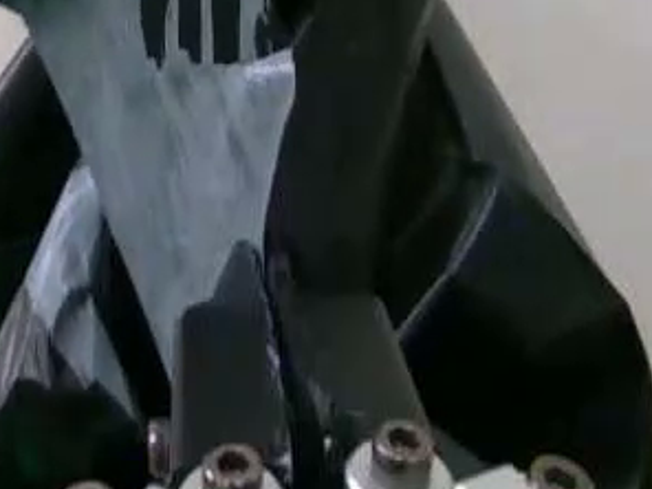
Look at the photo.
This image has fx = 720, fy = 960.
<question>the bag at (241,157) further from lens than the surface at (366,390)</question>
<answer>Yes.</answer>
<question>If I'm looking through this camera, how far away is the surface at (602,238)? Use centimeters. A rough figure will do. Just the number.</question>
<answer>33</answer>
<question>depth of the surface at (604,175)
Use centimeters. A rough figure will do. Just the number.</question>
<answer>32</answer>
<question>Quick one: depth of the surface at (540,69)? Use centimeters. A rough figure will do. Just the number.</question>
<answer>31</answer>
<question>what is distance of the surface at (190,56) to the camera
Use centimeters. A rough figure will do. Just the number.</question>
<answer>13</answer>
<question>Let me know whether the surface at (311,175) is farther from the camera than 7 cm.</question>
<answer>Yes.</answer>
